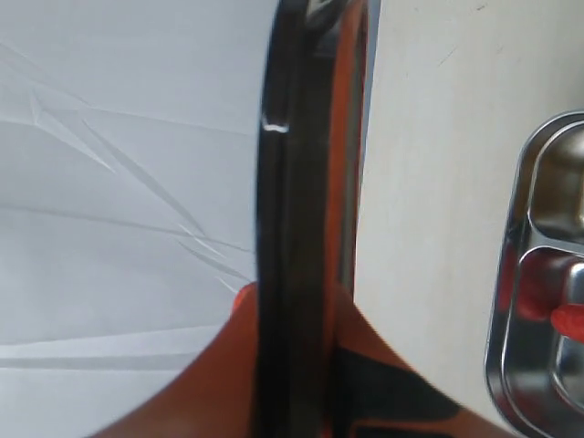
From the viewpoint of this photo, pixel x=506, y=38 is 431 millimeters away.
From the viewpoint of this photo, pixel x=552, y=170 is 334 millimeters away.
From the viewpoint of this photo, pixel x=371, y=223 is 589 millimeters away.
